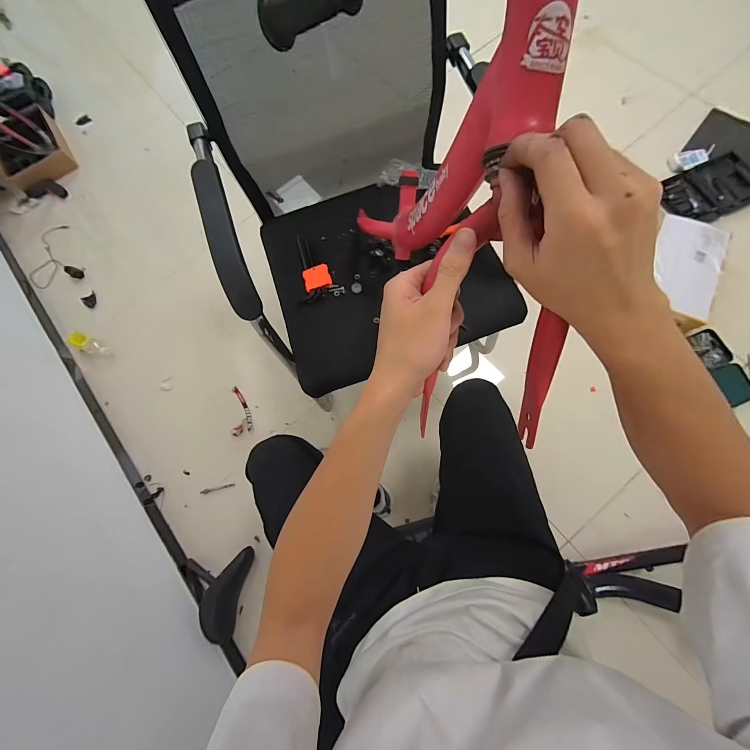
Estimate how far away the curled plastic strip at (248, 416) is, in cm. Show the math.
Endpoints: (236, 386), (235, 436)
Real size ≈ 17.3 cm
Size in pixels = √((236 − 235)² + (436 − 386)²) = 50 px
Focal length ≈ 320 px
Depth = focal length × real size / size in pixels = 320 × 17.3 / 50 = 110.7 cm
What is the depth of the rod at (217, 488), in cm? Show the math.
Endpoints: (199, 493), (235, 483)
Real size ≈ 12.1 cm
Size in pixels = √((235 − 199)² + (493 − 483)²) = 37 px
Depth = focal length × real size / size in pixels = 320 × 12.1 / 37 = 104.6 cm
